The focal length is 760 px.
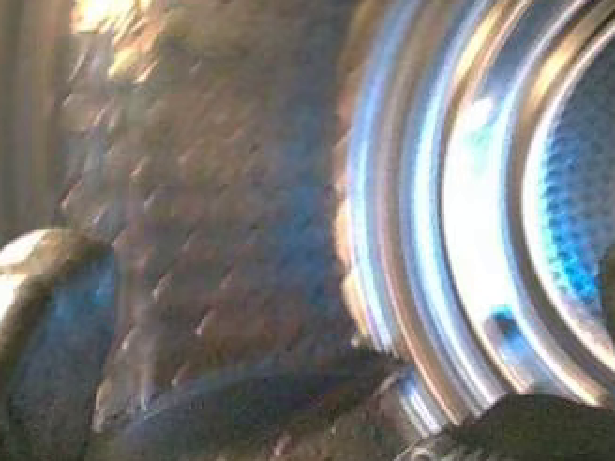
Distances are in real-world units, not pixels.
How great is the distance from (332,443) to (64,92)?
0.31m

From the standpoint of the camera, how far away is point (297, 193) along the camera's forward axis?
59.1cm

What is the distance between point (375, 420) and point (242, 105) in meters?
0.25

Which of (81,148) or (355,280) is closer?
(81,148)

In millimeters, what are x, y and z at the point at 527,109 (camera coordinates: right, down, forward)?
(172, -94, 609)

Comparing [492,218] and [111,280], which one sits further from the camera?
[492,218]

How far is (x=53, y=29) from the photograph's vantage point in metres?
0.35

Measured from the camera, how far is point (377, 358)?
599mm

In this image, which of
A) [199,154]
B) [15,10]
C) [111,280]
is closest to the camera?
[111,280]

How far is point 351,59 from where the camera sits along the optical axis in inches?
23.43

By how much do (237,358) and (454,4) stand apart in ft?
1.03

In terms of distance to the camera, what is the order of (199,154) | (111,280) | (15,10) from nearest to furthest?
(111,280) < (15,10) < (199,154)

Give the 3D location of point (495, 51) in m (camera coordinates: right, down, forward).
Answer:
(0.145, -0.138, 0.603)

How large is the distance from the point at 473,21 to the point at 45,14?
1.172 ft

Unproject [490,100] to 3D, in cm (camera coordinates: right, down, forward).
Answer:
(14.3, -10.2, 61.1)

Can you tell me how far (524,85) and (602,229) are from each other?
127mm

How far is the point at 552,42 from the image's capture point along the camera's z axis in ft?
1.95

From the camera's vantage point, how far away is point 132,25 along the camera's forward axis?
1.382 feet

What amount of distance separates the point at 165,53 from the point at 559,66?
0.31m

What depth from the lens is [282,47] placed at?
0.55m

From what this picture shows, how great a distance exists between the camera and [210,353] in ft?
1.77

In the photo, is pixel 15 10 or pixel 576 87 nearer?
pixel 15 10

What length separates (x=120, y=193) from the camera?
1.431 feet
